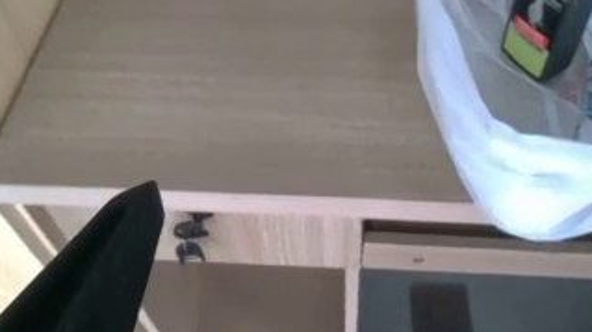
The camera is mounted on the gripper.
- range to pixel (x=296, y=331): 1064 millimeters
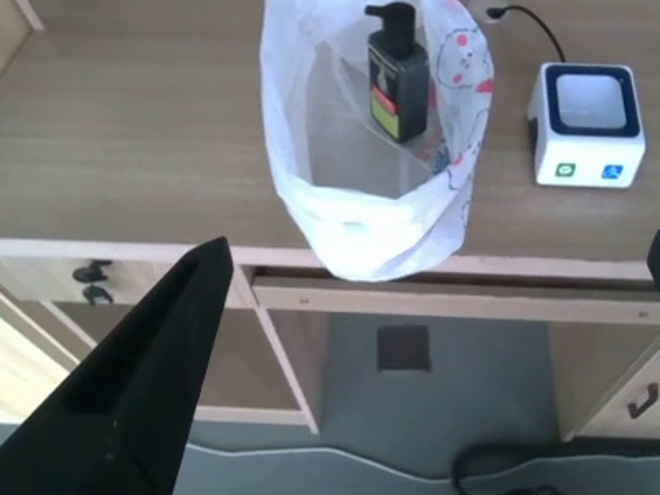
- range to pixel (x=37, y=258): 598 millimeters
